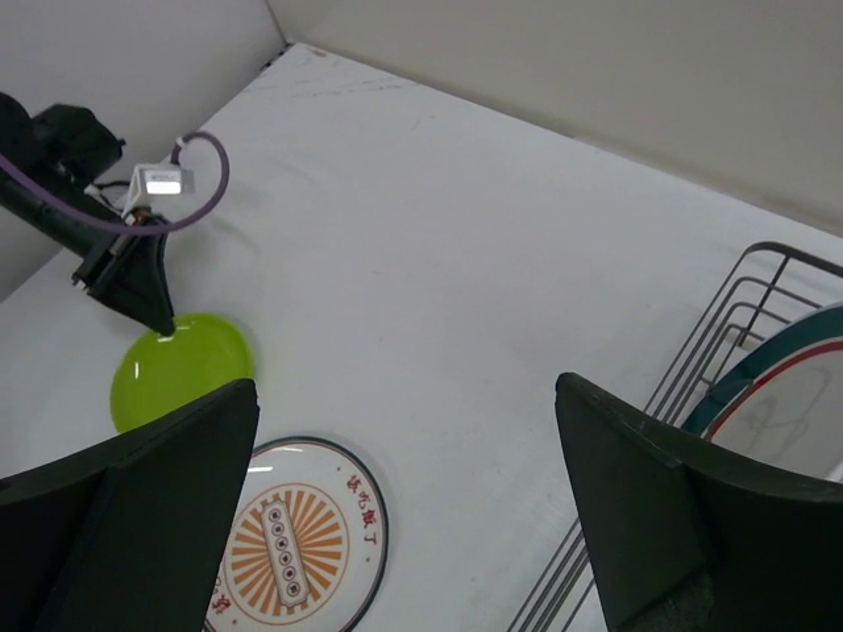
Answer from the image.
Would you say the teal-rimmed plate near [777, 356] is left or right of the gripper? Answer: I'd say right.
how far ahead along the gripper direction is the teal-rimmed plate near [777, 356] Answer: About 14.2 cm along the axis.
